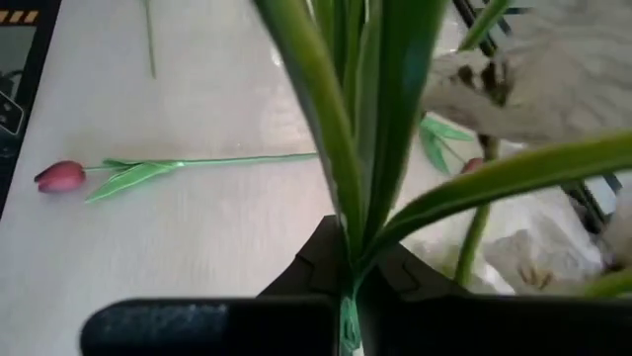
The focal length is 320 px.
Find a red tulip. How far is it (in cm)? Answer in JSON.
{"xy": [62, 177], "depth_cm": 36.2}
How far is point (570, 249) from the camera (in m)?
0.404
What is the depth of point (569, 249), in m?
0.404
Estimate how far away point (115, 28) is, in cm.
51.6
